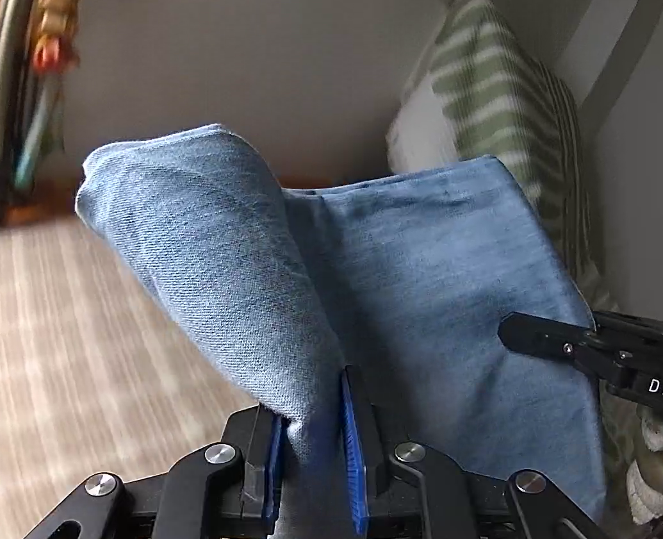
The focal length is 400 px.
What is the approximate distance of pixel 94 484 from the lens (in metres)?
0.059

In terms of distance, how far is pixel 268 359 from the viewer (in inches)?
3.91

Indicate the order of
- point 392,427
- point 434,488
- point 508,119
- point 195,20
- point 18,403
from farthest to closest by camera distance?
1. point 508,119
2. point 195,20
3. point 18,403
4. point 392,427
5. point 434,488

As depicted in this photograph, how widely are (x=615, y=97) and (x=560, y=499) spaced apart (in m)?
1.196

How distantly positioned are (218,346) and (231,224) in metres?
0.035

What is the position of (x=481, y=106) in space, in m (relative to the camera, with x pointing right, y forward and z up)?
(0.209, 0.485, 0.226)

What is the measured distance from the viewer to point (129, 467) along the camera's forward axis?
0.191 meters

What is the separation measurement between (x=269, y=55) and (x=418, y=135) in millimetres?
235

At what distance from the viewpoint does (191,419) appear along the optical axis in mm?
237

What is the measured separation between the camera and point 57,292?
25.2 cm

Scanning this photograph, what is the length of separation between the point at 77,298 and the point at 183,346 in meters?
0.094

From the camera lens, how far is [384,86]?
0.532 meters

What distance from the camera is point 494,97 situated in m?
0.470

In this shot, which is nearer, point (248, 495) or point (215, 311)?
point (248, 495)

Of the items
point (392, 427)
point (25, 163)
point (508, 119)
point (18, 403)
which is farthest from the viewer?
point (508, 119)

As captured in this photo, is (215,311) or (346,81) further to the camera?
(346,81)

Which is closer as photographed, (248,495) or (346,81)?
(248,495)

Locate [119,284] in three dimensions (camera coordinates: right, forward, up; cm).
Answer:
(-17.3, 28.9, -1.1)

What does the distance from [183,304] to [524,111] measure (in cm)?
53.2

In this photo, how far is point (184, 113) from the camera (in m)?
0.389

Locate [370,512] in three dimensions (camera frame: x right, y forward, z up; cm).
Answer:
(0.8, 6.4, -4.5)

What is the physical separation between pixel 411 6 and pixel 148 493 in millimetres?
583

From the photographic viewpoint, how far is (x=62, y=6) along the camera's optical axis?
195mm
